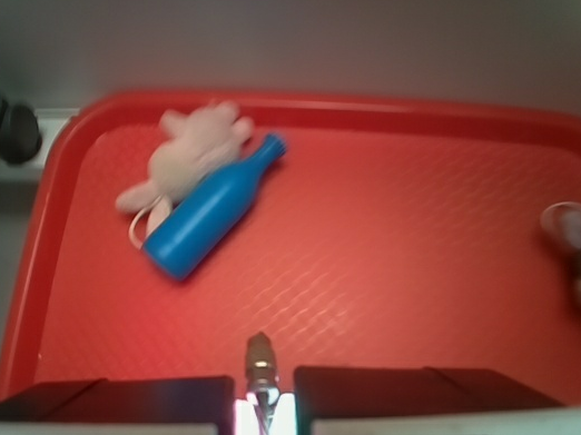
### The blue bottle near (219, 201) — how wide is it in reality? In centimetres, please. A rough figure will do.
About 3 cm across.

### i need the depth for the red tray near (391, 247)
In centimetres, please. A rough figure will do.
It's about 24 cm away.

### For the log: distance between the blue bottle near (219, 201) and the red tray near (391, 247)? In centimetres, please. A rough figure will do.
I'd say 12 cm.

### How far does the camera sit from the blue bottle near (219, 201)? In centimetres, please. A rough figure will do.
The camera is 23 cm from the blue bottle near (219, 201).

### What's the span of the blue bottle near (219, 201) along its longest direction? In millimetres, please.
Best guess, 119 mm.

